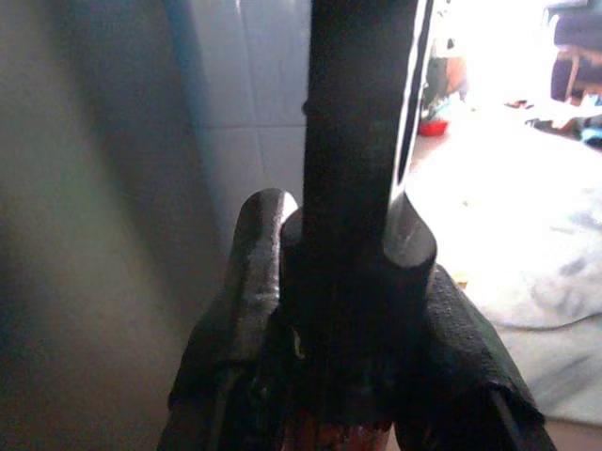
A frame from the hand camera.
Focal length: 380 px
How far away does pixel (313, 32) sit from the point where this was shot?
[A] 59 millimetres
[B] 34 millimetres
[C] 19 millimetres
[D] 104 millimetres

[A] 59 millimetres

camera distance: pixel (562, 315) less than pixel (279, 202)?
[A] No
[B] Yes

[A] No

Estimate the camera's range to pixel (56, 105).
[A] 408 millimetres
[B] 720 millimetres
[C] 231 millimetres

[A] 408 millimetres

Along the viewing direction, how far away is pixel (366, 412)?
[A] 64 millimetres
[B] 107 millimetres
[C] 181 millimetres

[A] 64 millimetres

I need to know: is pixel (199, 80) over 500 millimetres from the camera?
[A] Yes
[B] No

[A] Yes

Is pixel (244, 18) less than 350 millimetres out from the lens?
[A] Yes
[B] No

[B] No

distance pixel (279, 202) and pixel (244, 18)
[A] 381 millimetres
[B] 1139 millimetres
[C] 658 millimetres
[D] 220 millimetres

[C] 658 millimetres

